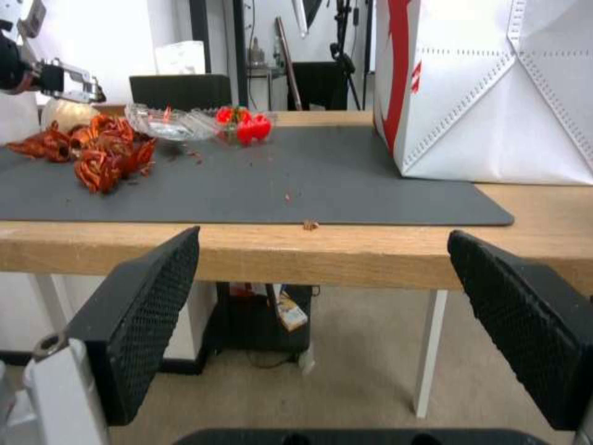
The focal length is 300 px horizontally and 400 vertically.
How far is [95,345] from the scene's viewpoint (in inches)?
2.60

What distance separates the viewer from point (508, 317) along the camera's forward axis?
0.285 feet

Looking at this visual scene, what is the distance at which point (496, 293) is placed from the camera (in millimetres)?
92

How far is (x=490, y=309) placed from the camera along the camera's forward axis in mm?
95

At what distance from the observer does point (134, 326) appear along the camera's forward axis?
2.90 inches

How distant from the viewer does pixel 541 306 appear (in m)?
0.08
